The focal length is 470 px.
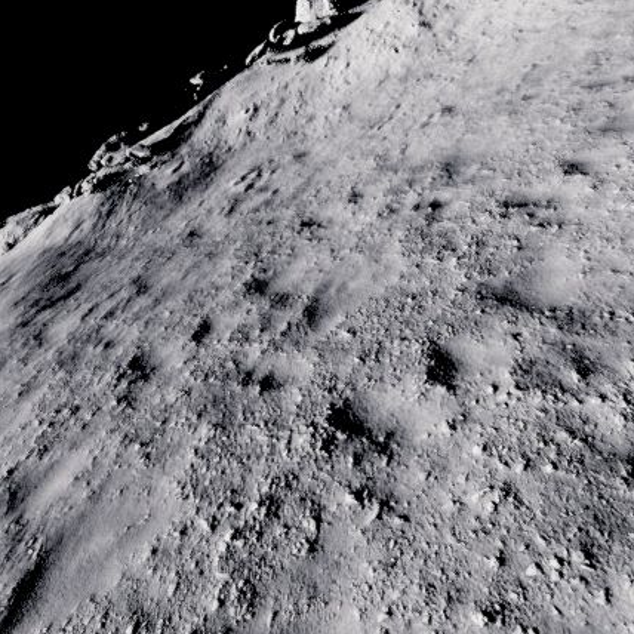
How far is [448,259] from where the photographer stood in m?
6.03

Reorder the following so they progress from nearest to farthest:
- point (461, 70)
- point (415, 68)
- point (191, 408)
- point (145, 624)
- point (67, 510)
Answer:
point (145, 624) < point (67, 510) < point (191, 408) < point (461, 70) < point (415, 68)

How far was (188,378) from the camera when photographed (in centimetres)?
625

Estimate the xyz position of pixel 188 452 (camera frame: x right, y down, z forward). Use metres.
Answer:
(-1.28, 1.41, 4.91)

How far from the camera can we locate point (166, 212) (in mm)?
15318

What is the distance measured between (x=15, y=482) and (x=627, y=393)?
6.49m

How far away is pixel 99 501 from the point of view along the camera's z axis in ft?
15.8

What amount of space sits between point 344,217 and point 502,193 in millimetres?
2997

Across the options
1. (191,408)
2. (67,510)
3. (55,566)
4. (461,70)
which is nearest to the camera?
(55,566)

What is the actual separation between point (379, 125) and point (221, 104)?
10590 mm

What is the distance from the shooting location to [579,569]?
7.88 feet

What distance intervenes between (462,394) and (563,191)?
3778 millimetres

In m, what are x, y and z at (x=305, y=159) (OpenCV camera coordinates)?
(-0.20, -4.23, 13.78)

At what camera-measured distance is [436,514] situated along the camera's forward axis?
10.2 ft

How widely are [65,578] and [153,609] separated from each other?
1.14 m

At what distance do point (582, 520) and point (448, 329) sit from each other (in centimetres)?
248

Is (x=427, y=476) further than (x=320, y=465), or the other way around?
(x=320, y=465)

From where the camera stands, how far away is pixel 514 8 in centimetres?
1582

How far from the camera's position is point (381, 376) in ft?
15.2

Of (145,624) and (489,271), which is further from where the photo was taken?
(489,271)

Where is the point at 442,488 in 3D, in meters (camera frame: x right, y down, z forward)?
(0.92, 1.26, 3.26)

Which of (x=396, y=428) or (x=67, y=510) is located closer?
(x=396, y=428)

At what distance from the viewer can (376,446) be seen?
387cm
